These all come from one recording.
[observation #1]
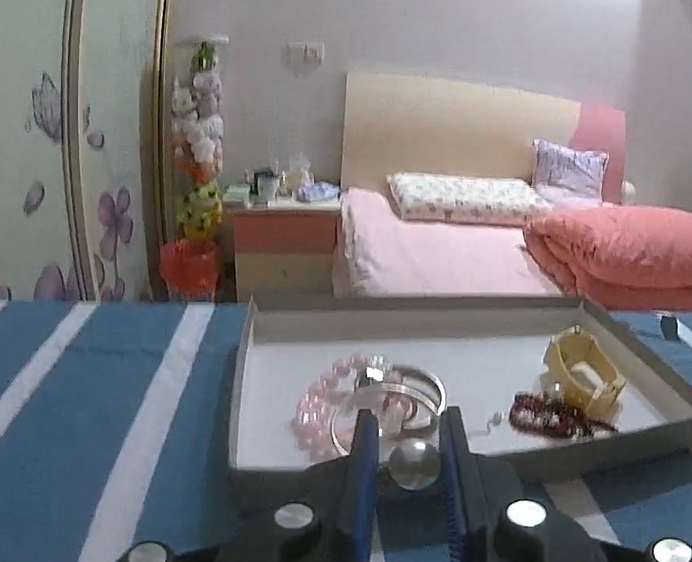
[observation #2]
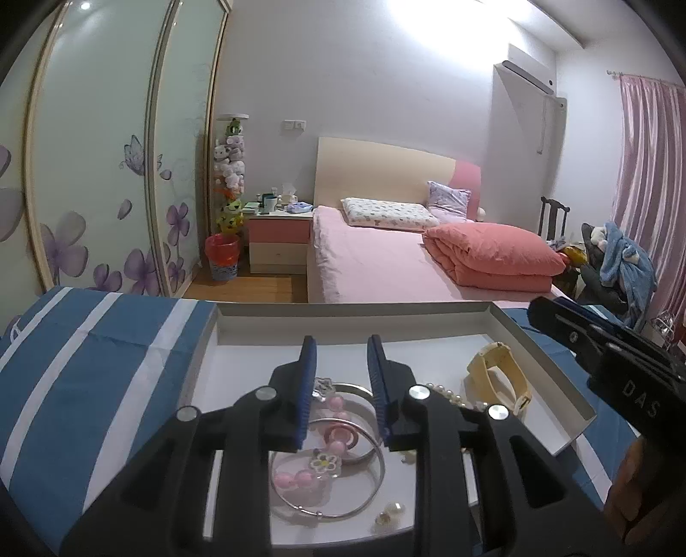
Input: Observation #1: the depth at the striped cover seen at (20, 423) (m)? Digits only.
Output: 0.280
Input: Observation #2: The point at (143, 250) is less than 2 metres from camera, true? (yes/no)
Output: Yes.
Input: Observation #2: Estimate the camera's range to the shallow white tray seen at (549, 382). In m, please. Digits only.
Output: 0.193
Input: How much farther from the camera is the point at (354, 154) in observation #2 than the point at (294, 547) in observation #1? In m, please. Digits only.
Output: 1.799
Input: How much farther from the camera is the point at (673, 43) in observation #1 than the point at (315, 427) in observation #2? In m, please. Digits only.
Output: 1.888
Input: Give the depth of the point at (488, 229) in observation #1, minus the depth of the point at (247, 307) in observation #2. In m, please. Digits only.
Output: 1.580
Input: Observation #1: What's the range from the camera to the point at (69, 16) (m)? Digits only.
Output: 1.124
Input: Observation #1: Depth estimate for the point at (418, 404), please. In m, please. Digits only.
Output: 0.310
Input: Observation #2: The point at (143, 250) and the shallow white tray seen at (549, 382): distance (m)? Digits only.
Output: 1.523
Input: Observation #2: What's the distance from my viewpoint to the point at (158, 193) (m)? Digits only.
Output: 1.113
